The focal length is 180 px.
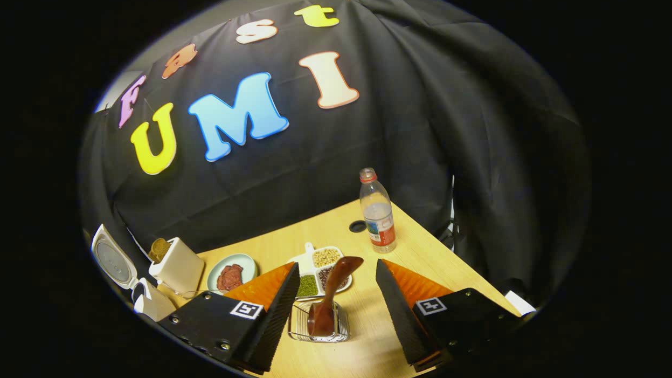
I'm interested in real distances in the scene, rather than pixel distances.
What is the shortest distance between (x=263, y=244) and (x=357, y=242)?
0.33 meters

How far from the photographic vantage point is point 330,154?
0.66m

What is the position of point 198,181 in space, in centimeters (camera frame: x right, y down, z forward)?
(-56.4, -3.7, 55.2)

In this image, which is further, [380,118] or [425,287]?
[380,118]

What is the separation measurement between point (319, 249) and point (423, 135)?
0.62m

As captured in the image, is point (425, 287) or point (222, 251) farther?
point (222, 251)

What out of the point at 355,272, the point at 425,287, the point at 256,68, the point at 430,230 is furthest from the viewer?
the point at 430,230

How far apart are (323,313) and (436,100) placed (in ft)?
2.58

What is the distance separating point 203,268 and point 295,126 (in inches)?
28.34

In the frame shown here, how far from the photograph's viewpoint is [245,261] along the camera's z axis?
44.5cm

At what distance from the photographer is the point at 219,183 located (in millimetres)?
584

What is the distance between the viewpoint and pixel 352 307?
0.831 feet

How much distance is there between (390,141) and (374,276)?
0.58m

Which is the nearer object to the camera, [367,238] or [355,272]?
[355,272]

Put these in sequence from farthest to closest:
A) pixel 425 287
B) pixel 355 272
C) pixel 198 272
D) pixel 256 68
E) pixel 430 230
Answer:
pixel 430 230
pixel 256 68
pixel 198 272
pixel 355 272
pixel 425 287

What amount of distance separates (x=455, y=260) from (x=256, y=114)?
30.80 inches

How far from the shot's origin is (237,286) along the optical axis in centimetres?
35.2

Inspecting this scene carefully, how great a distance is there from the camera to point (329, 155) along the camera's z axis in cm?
66.0

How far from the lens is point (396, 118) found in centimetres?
62.6

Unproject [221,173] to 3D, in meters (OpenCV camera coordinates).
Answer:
(-0.449, -0.068, 0.578)

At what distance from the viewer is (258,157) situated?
602mm

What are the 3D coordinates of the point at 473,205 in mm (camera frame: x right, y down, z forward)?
(541, 73, 526)

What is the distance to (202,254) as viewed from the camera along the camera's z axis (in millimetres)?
548
